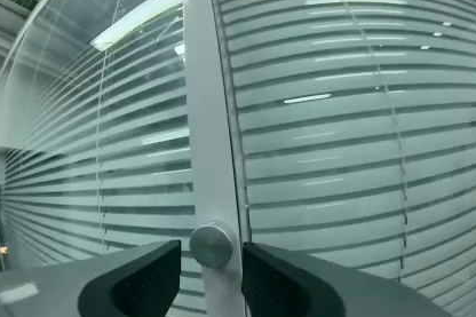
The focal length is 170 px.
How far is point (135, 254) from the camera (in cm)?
7.2
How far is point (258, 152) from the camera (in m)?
0.15
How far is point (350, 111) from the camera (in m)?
0.13
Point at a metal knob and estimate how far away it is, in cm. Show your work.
Pixel: (212, 246)
Edges: (194, 229), (227, 262)
Size in the image = √((227 − 194)² + (262 − 229)²) = 47 px
Physical size ≈ 3.0 cm
Depth = focal length × physical size ÷ size in the image = 170 × 3.0 ÷ 47 = 10.9 cm
